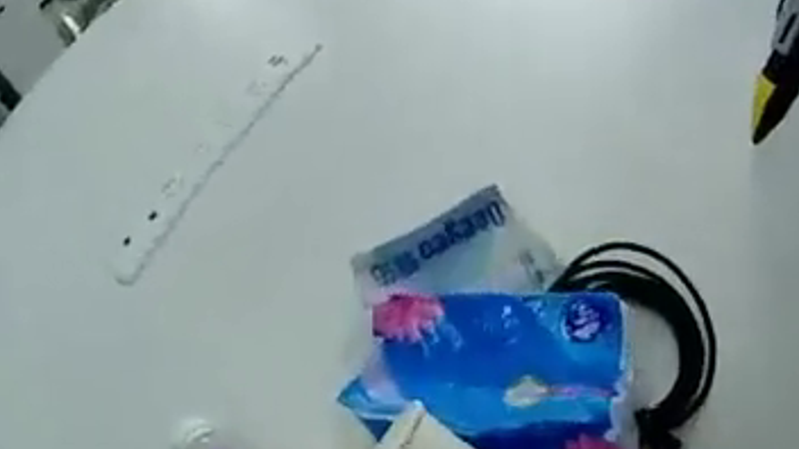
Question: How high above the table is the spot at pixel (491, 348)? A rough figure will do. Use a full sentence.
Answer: Relative to the table, the height of the spot at pixel (491, 348) is 5 cm.

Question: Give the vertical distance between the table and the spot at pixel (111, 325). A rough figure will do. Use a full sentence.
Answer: The spot at pixel (111, 325) is 0 cm above the table.

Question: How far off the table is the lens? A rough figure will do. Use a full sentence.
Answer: The camera is 27 cm above the table.

